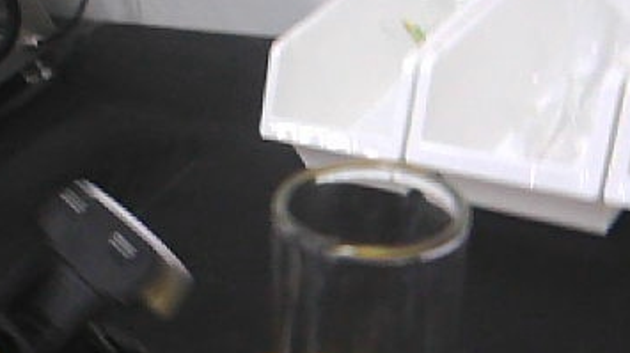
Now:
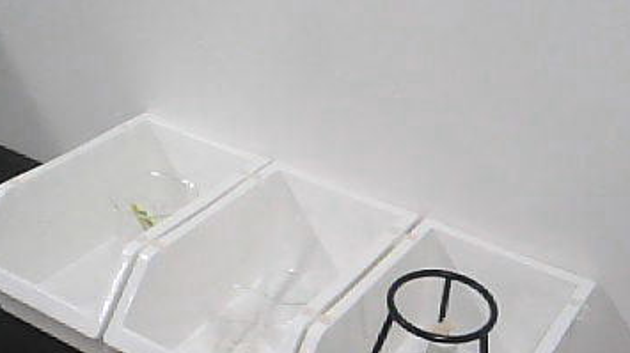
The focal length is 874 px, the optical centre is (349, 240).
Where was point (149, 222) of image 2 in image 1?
[424, 38]
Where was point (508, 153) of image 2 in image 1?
out of view
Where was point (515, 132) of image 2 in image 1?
out of view
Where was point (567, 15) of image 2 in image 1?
out of view
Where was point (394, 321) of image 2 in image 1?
out of view
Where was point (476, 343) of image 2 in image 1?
out of view
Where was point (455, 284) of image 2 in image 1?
out of view
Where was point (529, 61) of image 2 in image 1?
out of view
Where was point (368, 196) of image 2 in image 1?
out of view
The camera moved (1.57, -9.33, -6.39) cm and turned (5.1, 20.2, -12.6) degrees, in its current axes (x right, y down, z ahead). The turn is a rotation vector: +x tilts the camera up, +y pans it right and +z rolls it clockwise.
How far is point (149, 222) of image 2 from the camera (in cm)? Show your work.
Match in image 1: (424, 38)
Lens distortion: small
Corrected for the turn = (424, 38) rotated by (-5.1, -20.2, 12.6) degrees = (149, 102)
Parallax in y = 102 - 222 = -120 px
Pixels from centre = 102 - 240 = -138 px
Depth = (focal length * move down - pixels from centre * move ahead) / parallax = (874 * (-9.33) - (-138) * (-6.39)) / (-120) = (-8154.42 - 881.82) / (-120) = -9036.24 / (-120) = 75.3 cm
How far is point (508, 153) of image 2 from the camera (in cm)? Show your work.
Match in image 1: out of view, so can't triangulate
Estimated depth: about 69.2 cm
